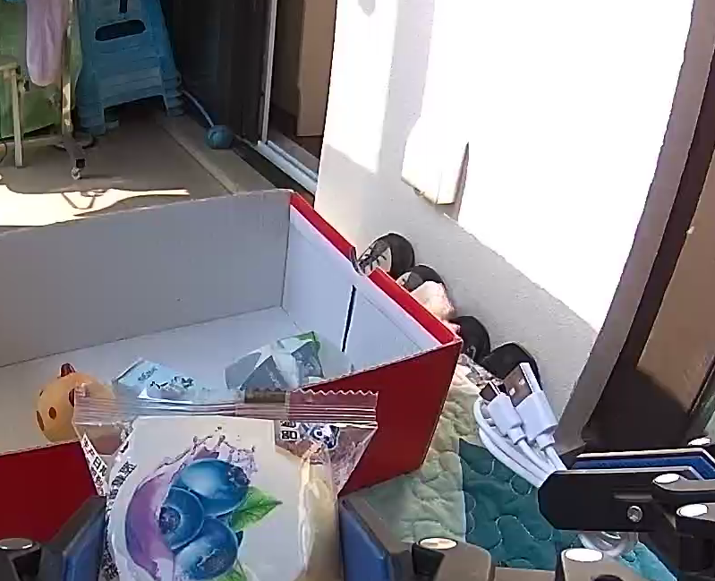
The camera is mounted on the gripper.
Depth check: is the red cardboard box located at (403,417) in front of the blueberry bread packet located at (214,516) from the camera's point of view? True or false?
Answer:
False.
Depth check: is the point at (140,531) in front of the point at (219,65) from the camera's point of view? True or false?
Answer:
True.
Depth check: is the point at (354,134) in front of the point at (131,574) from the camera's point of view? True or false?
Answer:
False.
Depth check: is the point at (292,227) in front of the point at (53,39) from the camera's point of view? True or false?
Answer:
True.
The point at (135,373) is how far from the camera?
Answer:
The distance from the camera to the point at (135,373) is 423 mm.
